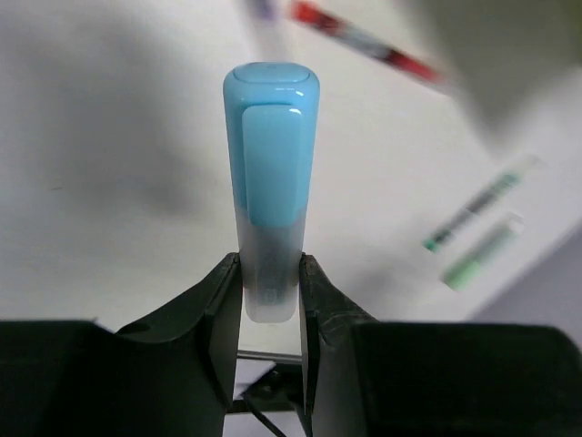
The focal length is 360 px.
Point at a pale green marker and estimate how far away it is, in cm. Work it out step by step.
Position in the image: (459, 275)
Edges: (448, 285), (521, 218)
Size in pixels = √((521 − 448)² + (285 − 218)²) = 99 px
Real size ≈ 12.3 cm
Distance from the camera = focal length × real size / size in pixels = 360 × 12.3 / 99 = 44.7 cm
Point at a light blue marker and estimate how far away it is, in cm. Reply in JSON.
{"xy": [271, 97], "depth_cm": 8.3}
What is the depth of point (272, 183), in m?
0.10
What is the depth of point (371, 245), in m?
0.35
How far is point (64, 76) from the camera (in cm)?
16.4
